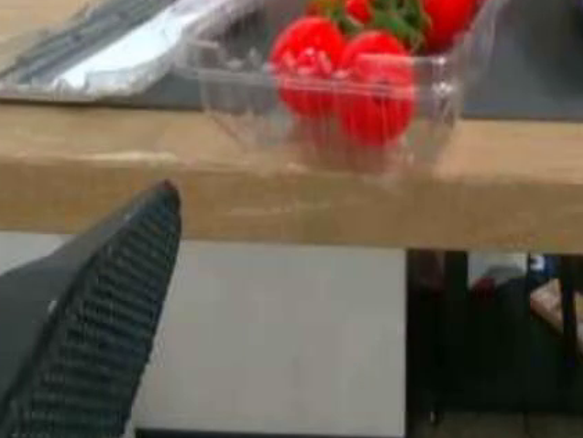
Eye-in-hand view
- Give the range difference of point x=353, y=437 relative to point x=357, y=63.
1. 91.5 centimeters
2. 174.1 centimeters
3. 331.1 centimeters
- 1.
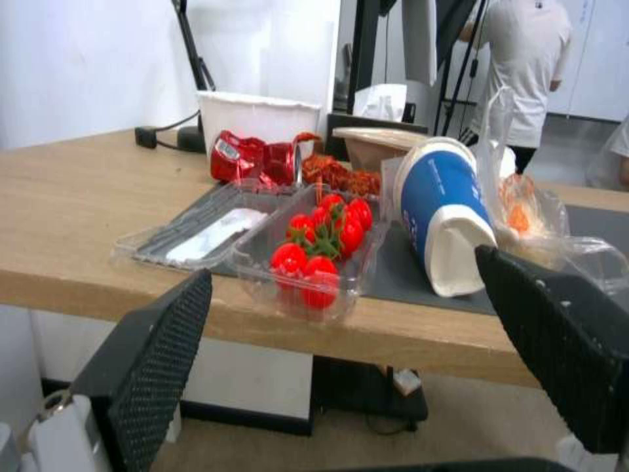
- Give the range difference of point x=356, y=176 relative to the tomatoes located at x=322, y=238.
1. 18.7 centimeters
2. 26.5 centimeters
3. 13.1 centimeters
- 1.
